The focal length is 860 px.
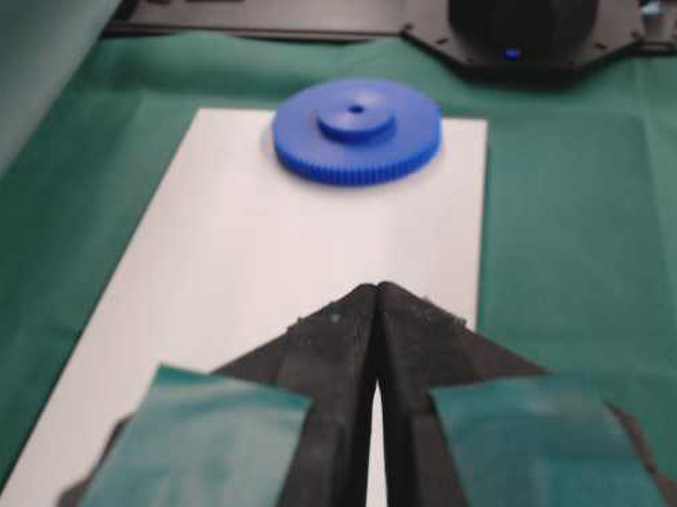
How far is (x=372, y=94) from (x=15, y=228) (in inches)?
10.95

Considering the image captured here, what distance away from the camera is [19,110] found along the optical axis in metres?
0.688

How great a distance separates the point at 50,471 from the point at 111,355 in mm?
82

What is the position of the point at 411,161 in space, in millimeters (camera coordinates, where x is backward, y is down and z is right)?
(-611, -65, 52)

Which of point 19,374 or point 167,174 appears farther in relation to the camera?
point 167,174

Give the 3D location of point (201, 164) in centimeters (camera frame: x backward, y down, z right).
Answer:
(-64.7, -6.6, -10.2)

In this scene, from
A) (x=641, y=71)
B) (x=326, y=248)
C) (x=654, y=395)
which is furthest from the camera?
(x=641, y=71)

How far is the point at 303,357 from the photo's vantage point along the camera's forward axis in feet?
0.362

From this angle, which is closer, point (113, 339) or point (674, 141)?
point (113, 339)

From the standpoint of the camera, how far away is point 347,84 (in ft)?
2.229

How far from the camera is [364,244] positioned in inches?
22.11

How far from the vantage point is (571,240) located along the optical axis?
557 millimetres

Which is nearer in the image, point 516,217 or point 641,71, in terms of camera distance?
point 516,217

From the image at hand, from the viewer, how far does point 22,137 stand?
2.269ft

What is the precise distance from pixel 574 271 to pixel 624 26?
308 mm

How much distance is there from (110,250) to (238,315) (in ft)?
0.391

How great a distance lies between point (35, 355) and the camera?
1.661ft

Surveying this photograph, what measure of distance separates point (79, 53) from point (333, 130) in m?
0.296

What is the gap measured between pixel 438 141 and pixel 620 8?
0.847ft

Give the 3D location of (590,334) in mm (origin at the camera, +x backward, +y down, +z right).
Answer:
(-491, 46, 144)

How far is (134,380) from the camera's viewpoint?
482 mm

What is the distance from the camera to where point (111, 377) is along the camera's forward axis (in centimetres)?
48.5

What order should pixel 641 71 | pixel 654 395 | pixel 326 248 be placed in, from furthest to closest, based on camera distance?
pixel 641 71
pixel 326 248
pixel 654 395
